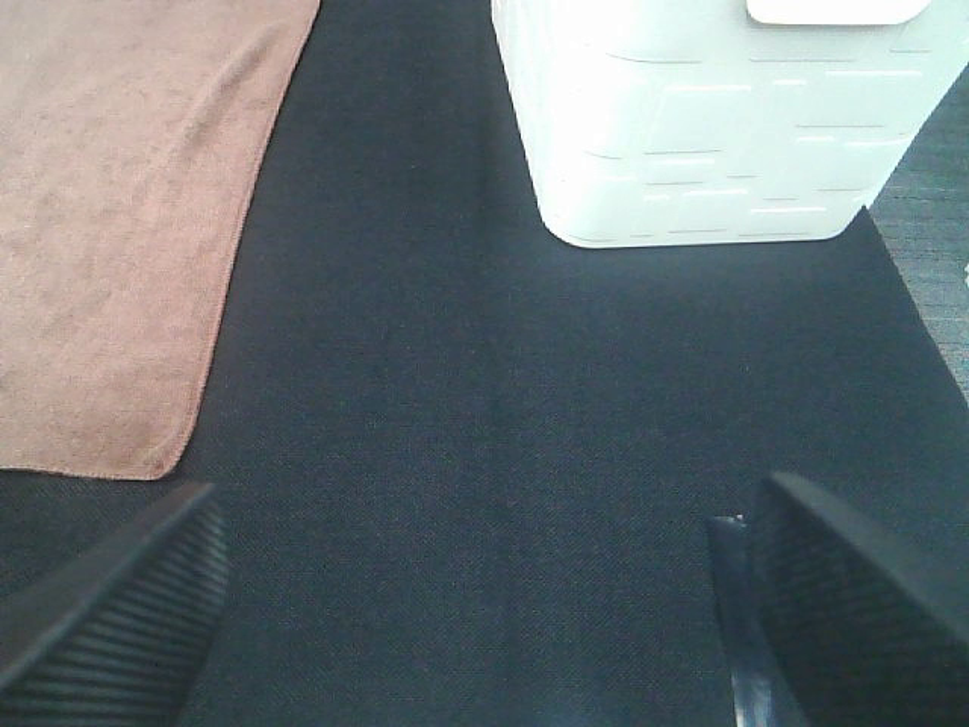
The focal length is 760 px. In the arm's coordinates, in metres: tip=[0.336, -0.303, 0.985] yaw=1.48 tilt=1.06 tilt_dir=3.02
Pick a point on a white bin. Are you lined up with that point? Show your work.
White bin: at (712, 137)
Going straight down, the gripper lands: below the picture
Offset right in the picture ≈ 0.135 m
Offset up in the picture ≈ 0.289 m
Picture right, in the arm's axes = (cos(yaw), sin(yaw)) = (cos(1.48), sin(1.48)) = (0.091, 0.996)
Picture up, in the arm's axes = (-sin(yaw), cos(yaw)) = (-0.996, 0.091)
Move = offset right × picture right + offset up × picture up = 0.135 × (0.091, 0.996) + 0.289 × (-0.996, 0.091) = (-0.276, 0.161) m
Target = tip + move = (0.336, -0.303) + (-0.276, 0.161) = (0.060, -0.142) m
Length of the move = √((-0.276)² + 0.161²) = 0.320 m
Lined up (within 0.02 m)? 0.320 ≥ 0.02, so no
